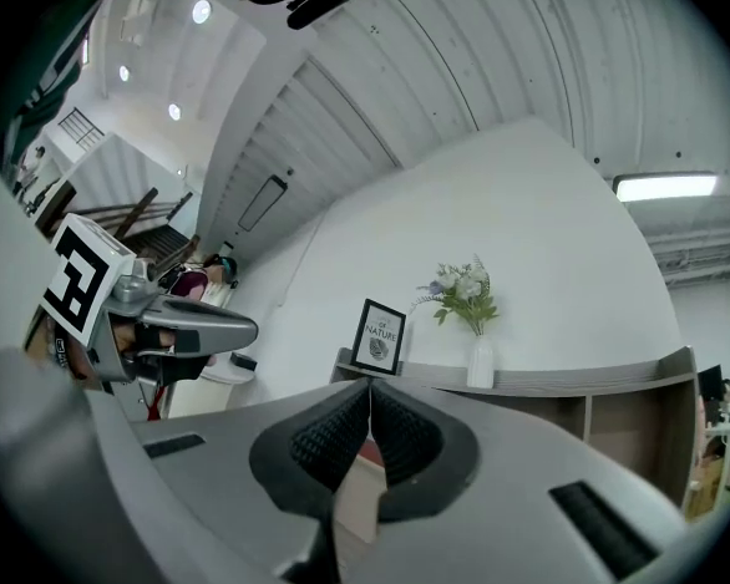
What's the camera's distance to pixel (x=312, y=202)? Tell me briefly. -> The depth of pixel (x=312, y=202) is 2115mm.
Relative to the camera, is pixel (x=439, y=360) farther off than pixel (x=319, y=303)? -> No
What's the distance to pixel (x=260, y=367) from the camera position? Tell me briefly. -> The depth at pixel (x=260, y=367) is 1298mm.
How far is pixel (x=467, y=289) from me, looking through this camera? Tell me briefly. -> The range from the camera to pixel (x=467, y=289) is 416mm.
